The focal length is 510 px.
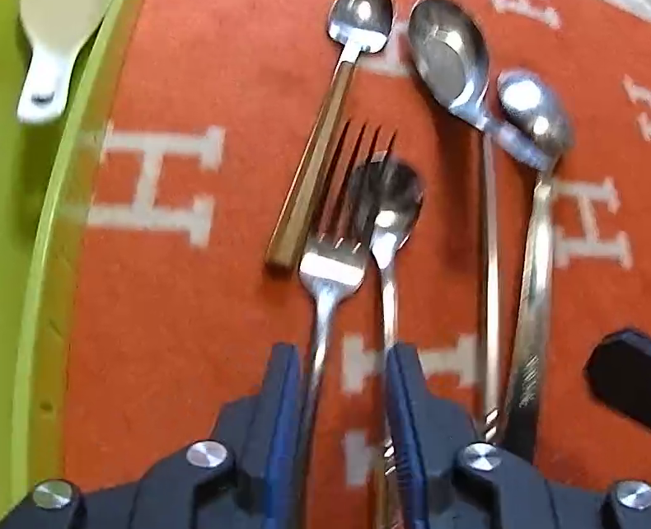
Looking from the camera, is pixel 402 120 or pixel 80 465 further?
pixel 402 120

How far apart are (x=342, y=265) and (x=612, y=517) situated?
0.110 meters

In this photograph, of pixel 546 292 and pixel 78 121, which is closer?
pixel 78 121

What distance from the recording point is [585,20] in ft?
0.865

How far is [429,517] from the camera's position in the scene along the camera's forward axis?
0.071 metres

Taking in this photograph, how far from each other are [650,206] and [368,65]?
0.504 ft

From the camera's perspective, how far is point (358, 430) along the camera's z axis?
5.63 inches

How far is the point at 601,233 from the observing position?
0.642 ft

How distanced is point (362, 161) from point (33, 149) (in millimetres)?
115

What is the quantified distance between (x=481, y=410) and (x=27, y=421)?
0.129 metres

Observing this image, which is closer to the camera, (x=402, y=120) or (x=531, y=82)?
(x=402, y=120)

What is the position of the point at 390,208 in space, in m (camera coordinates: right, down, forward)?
(0.021, -0.018, 0.165)

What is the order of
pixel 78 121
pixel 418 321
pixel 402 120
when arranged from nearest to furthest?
pixel 78 121, pixel 418 321, pixel 402 120

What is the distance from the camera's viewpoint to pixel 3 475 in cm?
11.2

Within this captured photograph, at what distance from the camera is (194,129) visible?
168mm

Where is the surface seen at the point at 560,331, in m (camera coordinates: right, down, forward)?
(0.087, 0.026, 0.172)

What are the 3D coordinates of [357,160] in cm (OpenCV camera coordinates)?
(1.1, -3.7, 17.7)

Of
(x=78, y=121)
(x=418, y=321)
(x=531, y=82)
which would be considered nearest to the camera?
(x=78, y=121)

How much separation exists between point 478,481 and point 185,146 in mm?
138

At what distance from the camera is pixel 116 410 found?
0.423 ft

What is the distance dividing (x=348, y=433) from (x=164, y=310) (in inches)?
2.54

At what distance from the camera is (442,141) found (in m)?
0.192

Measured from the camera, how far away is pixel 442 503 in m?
0.074
